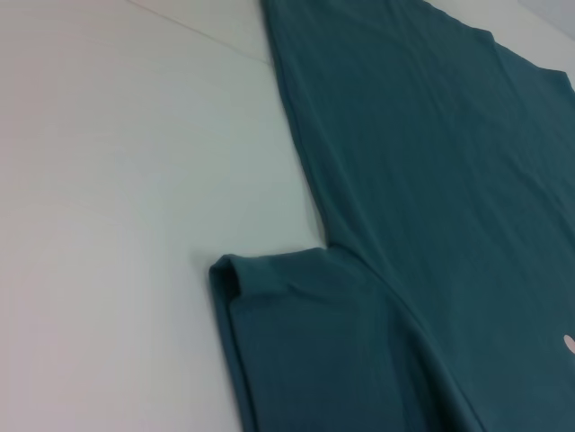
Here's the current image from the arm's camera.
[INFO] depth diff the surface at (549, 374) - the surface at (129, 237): 0.092 m.
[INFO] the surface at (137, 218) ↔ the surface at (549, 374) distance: 0.246 m.
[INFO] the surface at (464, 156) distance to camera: 0.446 m.
